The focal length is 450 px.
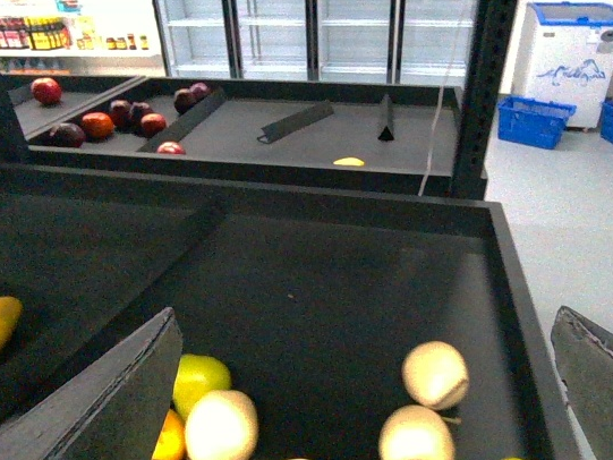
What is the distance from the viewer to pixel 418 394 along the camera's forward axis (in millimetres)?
529

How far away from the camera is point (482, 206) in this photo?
0.835 m

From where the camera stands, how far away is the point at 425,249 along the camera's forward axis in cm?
83.9

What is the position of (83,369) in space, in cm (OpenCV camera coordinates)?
(-3.6, 2.3, 7.4)

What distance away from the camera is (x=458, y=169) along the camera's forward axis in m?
0.896

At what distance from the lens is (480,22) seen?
73.1 cm

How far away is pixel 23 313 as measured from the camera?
2.391 ft

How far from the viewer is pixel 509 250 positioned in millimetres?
749

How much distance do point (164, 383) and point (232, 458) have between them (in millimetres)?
418

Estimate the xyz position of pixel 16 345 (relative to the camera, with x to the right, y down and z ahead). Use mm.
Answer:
(-425, 169, 673)

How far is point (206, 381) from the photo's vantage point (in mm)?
538

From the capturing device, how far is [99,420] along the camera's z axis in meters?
0.074

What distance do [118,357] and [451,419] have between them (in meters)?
0.515

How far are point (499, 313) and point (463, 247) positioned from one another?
17.3 centimetres

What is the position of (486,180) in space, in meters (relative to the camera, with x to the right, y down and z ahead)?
(0.366, -0.100, 0.901)

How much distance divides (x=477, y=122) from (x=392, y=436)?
1.973 feet
